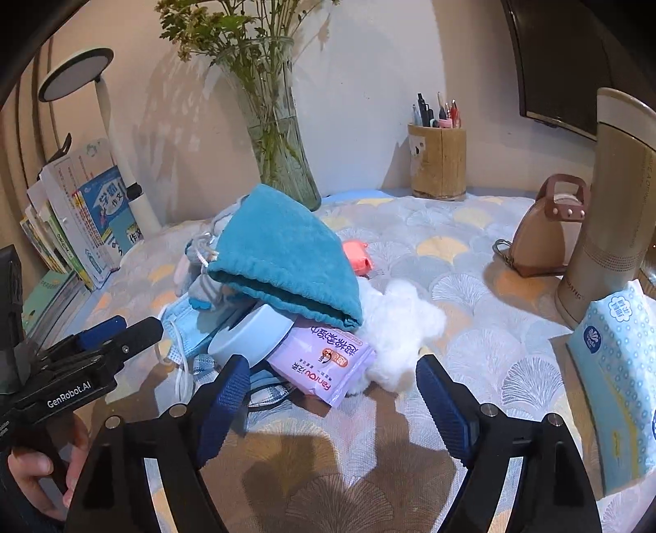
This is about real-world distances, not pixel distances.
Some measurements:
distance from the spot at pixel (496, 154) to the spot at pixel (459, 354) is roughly 16.2 in
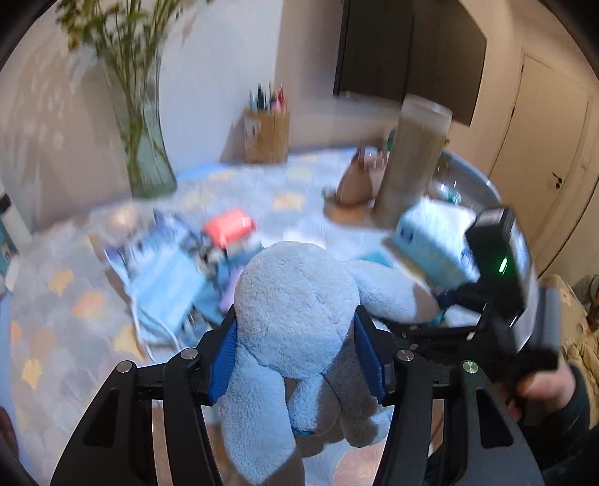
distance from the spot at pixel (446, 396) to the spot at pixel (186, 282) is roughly 8.9 in
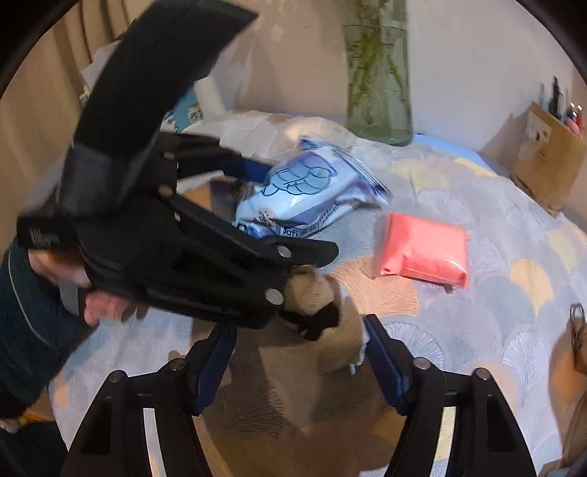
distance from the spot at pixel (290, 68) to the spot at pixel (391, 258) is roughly 14.3 in
